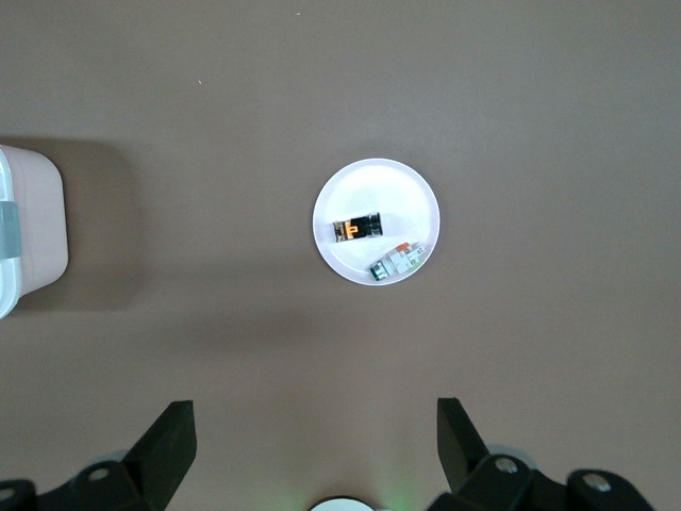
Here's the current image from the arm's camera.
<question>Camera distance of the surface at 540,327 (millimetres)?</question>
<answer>Roughly 639 millimetres.</answer>
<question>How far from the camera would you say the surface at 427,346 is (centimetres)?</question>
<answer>64.5 centimetres or so.</answer>
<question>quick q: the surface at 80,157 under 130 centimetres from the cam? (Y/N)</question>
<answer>Y</answer>
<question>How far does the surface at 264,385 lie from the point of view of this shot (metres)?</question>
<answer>Somewhere near 0.657 metres.</answer>
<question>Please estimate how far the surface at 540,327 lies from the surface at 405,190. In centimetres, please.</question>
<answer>I get 30.1 centimetres.</answer>
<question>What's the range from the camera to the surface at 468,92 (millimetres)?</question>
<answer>Its depth is about 585 millimetres.</answer>
